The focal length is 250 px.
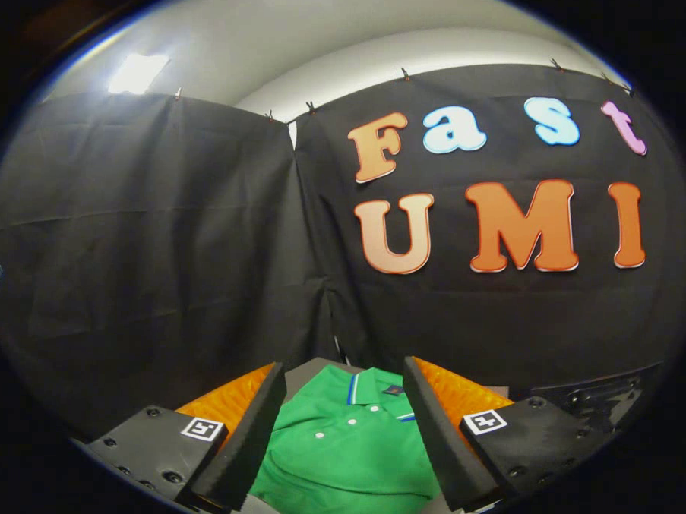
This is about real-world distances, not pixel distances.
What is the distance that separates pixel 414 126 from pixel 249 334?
109.9 centimetres

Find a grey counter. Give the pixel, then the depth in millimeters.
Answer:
(305, 373), 476 millimeters

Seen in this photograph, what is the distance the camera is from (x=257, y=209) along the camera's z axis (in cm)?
88.5

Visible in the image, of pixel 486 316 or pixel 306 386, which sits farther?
pixel 486 316

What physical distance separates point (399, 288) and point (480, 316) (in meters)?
0.34

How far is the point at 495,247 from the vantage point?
685mm

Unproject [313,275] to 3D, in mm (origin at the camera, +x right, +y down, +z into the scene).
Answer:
(-127, 93, 1040)

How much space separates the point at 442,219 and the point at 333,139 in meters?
0.67

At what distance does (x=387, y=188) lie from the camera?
909 mm

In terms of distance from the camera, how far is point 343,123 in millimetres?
1000

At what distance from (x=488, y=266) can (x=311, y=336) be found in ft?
2.48

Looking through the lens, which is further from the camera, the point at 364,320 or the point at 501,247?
the point at 364,320

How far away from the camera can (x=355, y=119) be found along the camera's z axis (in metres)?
0.96

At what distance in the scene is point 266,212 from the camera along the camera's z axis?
92.0cm

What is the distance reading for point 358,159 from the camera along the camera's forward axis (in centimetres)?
97.1

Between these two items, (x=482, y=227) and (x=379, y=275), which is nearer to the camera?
(x=482, y=227)

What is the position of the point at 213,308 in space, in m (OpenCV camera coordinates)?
(-0.415, 0.189, 0.692)

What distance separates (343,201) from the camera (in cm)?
103.7
